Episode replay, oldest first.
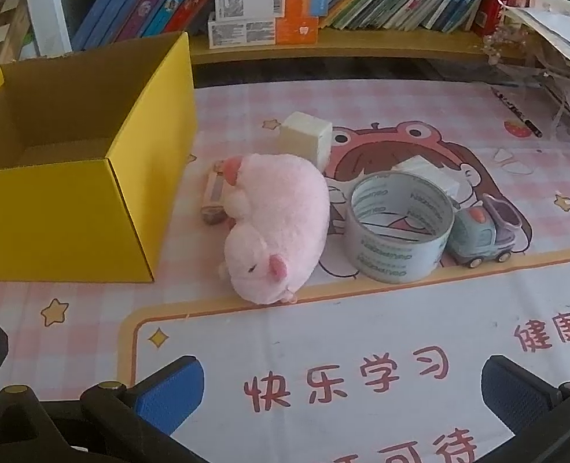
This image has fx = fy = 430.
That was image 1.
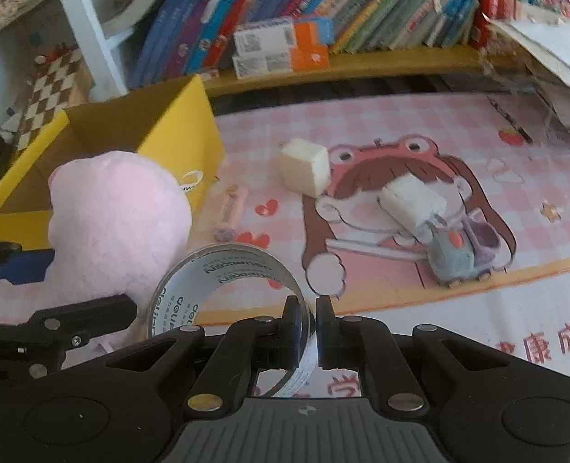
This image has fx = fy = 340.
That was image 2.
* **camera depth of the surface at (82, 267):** 5 inches
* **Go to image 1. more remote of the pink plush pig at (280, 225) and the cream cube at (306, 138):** the cream cube
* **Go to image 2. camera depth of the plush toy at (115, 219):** 6 inches
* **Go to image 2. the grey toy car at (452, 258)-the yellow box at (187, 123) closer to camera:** the grey toy car
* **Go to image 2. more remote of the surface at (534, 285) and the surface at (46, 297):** the surface at (534, 285)
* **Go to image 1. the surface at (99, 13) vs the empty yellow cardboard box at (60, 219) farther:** the surface at (99, 13)
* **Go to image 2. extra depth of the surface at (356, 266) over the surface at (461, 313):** 2 inches
